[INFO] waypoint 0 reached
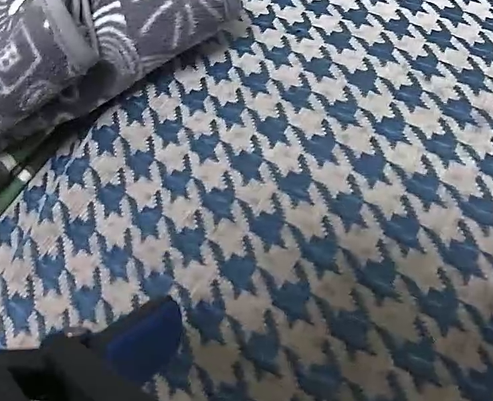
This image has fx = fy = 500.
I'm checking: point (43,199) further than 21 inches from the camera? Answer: No.
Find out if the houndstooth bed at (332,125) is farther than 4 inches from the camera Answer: Yes.
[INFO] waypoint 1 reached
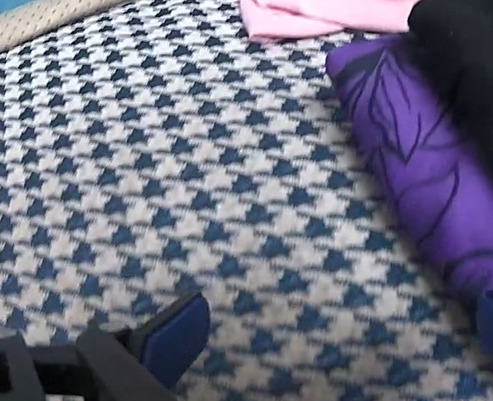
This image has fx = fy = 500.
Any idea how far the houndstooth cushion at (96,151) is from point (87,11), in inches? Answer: 7.2 inches.
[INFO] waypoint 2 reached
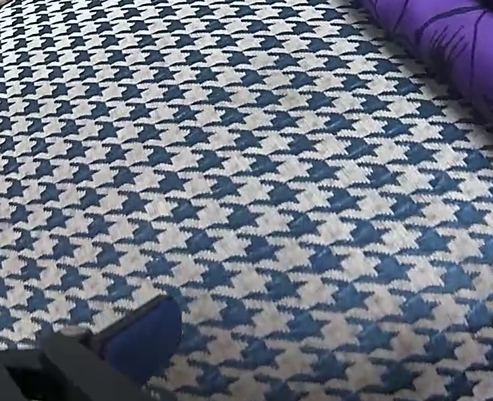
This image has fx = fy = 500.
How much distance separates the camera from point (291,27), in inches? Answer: 13.4 inches.
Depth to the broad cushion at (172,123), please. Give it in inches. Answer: 12.5 inches.
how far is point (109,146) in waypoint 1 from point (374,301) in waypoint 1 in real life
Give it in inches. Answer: 7.6 inches.
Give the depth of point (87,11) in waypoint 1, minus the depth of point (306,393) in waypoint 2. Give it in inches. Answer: 8.3 inches.
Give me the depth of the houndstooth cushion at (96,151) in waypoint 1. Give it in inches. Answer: 12.5 inches.
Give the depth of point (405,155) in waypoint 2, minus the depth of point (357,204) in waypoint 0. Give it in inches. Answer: 2.5 inches.
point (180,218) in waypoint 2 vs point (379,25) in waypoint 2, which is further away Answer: Point (379,25) in waypoint 2.
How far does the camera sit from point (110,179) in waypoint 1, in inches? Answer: 11.9 inches.
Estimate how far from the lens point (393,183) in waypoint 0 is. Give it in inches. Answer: 7.8 inches.
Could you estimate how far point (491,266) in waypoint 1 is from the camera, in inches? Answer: 7.1 inches.
